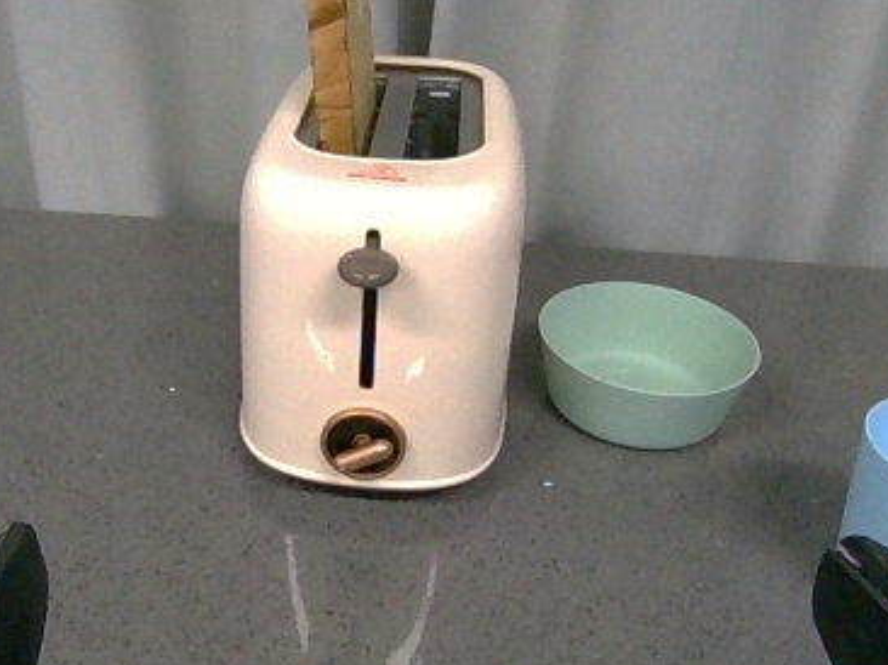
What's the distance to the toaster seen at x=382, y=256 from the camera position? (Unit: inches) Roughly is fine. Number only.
15
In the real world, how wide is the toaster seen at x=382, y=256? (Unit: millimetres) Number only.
120
